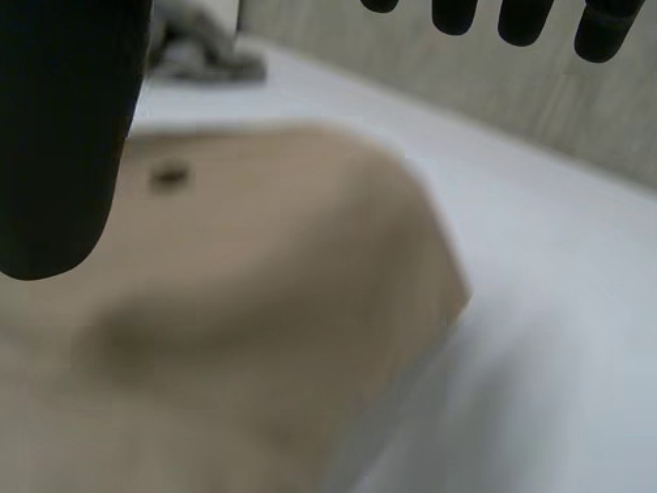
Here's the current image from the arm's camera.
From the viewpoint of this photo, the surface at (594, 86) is 22.6 in away.
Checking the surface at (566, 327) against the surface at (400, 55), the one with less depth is the surface at (566, 327).
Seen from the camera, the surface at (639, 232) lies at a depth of 19.6 in.
